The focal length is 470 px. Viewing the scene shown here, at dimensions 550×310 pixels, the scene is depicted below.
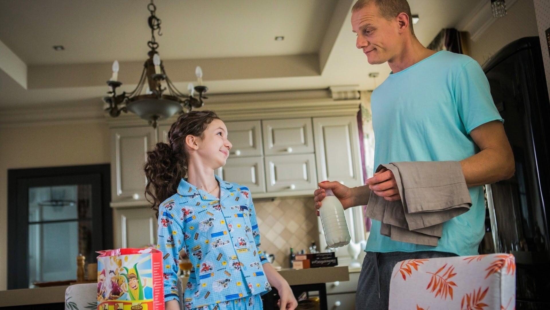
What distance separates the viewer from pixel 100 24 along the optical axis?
343 cm

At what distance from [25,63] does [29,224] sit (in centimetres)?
142

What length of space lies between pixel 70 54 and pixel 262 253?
3.12 meters

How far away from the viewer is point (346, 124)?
438cm

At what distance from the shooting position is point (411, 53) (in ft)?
3.75

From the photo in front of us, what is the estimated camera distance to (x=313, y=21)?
3570 mm

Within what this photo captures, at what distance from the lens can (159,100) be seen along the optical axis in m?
2.65

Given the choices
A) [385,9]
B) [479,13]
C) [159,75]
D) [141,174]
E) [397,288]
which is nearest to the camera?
[397,288]

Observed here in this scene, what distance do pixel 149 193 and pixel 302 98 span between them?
317cm

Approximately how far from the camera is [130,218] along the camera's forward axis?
4.16 metres

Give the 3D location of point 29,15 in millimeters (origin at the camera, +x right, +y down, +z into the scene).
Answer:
(-1687, -953, 3234)

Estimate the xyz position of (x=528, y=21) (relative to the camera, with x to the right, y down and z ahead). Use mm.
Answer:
(1375, -723, 2549)

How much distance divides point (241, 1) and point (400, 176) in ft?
8.43

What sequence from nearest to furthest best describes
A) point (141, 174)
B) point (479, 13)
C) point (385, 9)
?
point (385, 9) < point (479, 13) < point (141, 174)

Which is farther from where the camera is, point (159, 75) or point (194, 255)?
point (159, 75)

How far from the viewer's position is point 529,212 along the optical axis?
1770 mm

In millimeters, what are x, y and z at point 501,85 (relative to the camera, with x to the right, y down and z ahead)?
(936, -288, 1949)

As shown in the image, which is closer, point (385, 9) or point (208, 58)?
point (385, 9)

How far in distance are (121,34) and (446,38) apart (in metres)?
2.41

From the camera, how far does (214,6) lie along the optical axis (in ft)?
10.7

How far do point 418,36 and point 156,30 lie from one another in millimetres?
1967

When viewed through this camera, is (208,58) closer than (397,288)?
No

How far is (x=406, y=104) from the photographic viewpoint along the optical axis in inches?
42.4
